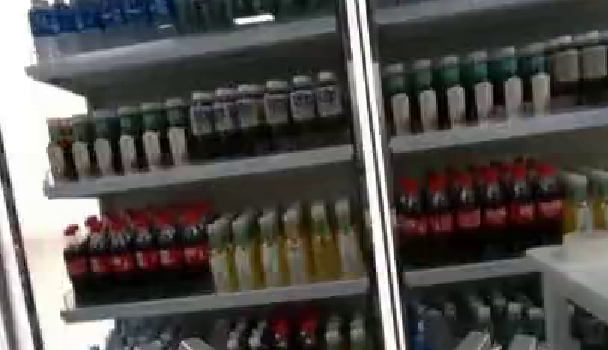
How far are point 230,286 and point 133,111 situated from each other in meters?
0.570

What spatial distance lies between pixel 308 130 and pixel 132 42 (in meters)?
0.573

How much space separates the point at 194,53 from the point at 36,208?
1.176m

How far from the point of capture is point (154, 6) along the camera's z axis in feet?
4.752

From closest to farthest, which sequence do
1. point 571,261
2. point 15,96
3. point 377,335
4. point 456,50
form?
1. point 571,261
2. point 377,335
3. point 456,50
4. point 15,96

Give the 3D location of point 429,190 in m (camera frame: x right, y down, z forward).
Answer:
(0.338, 0.043, 1.326)

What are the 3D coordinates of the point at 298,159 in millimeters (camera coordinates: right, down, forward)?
(-15, -40, 1341)

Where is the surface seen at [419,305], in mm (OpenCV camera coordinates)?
(342, 388, 1434)

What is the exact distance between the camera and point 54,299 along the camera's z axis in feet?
6.864

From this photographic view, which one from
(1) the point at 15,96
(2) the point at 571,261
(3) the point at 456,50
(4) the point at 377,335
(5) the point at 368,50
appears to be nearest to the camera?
(2) the point at 571,261

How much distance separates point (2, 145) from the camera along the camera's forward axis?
135.9 cm

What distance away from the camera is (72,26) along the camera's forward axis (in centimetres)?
148.2

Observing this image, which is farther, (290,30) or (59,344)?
(59,344)

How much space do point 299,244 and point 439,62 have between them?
614mm

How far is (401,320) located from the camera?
121.3 cm

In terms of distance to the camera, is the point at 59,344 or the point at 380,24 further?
the point at 59,344

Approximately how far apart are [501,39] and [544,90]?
0.307 meters

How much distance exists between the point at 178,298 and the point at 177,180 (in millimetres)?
327

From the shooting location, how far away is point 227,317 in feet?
5.118

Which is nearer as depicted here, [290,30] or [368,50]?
[368,50]

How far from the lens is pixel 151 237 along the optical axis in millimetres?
1406

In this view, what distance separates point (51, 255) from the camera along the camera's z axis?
2090 millimetres

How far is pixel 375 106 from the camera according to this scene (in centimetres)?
118.2
